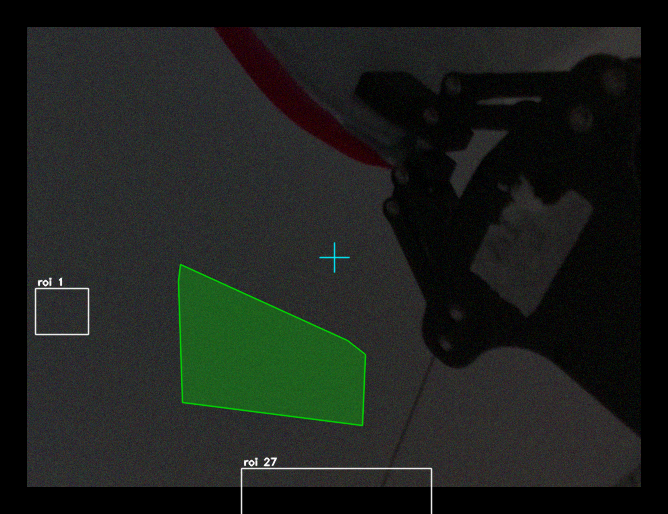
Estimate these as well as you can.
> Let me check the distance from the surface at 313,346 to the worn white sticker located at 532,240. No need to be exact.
Straight line: 30 cm.
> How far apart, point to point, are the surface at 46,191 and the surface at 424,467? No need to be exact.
approx 30 cm
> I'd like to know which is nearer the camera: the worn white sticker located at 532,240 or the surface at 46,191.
I'd say the worn white sticker located at 532,240.
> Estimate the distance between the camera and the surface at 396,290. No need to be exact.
About 44 cm from the camera.
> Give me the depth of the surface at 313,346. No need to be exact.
Close to 41 cm.
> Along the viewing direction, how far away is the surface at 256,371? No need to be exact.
The surface at 256,371 sits about 39 cm away.
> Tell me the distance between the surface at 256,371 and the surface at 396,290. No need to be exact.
I get 11 cm.
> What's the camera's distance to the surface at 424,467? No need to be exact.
Depth: 45 cm.
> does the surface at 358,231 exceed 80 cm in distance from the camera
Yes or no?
no
